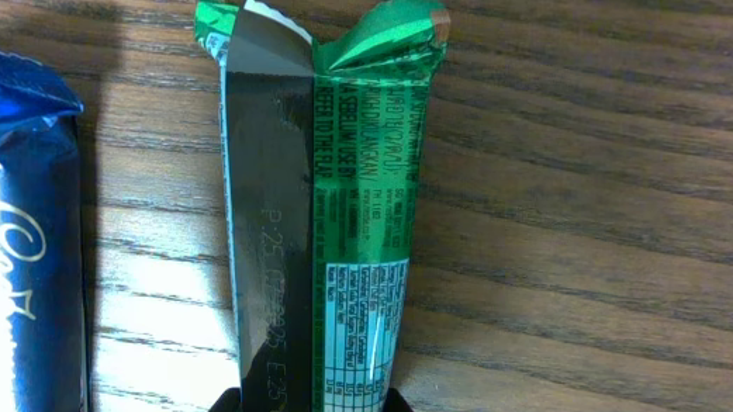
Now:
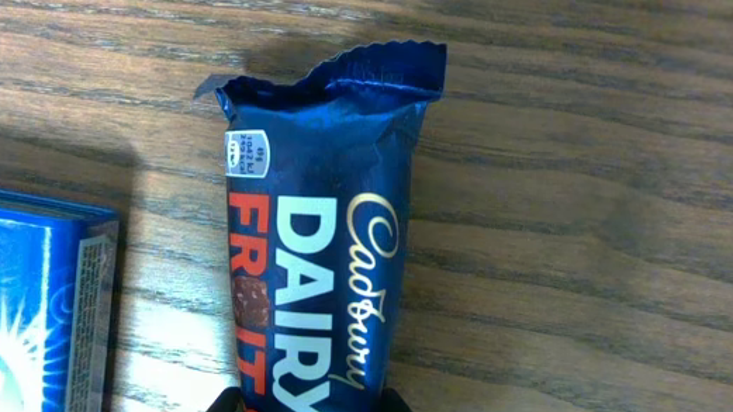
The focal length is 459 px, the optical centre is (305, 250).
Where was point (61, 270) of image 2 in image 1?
out of view
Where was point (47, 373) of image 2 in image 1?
out of view
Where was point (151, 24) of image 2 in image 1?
out of view
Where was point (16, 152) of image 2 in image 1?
out of view
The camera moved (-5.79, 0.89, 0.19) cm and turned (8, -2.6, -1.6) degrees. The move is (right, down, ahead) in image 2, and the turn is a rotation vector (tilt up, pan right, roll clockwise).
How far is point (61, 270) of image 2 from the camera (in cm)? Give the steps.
Same point in image 1: out of view, so can't triangulate
Estimated depth: about 7.8 cm
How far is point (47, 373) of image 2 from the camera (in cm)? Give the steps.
Same point in image 1: out of view, so can't triangulate
Estimated depth: about 8.1 cm
